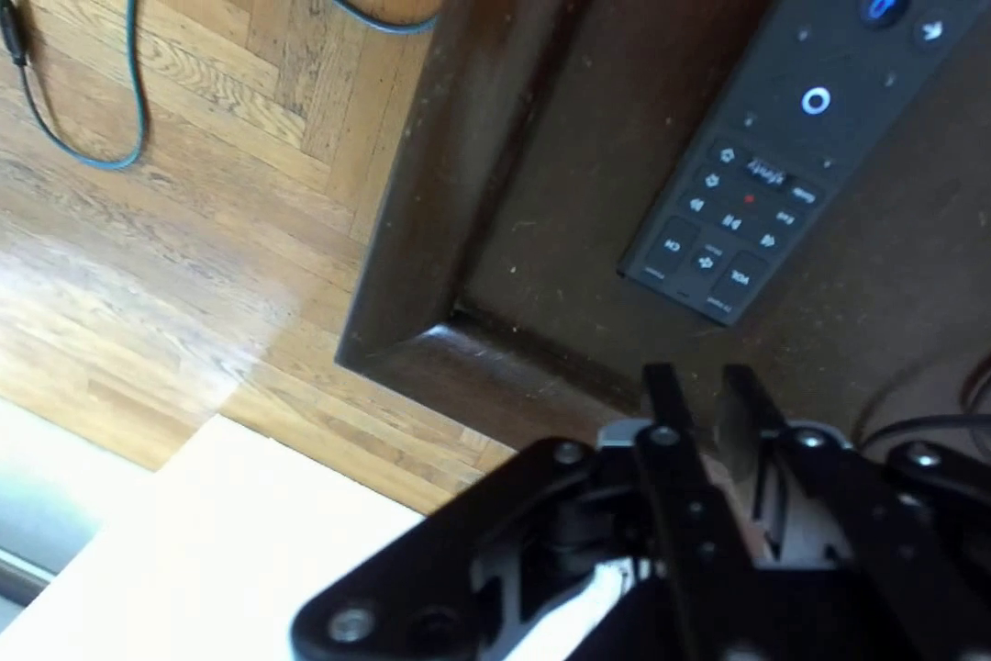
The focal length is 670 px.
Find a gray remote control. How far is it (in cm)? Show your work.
Pixel: (780, 146)
Edge pixels: (733, 79), (851, 173)
Span in pixels = sqrt((851 - 733)^2 + (173 - 79)^2) = 151 px
True span ≈ 4.4 cm
Distance = focal length * true span / span in pixels = 670 * 4.4 / 151 = 19.5 cm
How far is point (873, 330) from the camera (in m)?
0.24
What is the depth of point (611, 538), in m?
0.12
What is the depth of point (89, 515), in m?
1.76
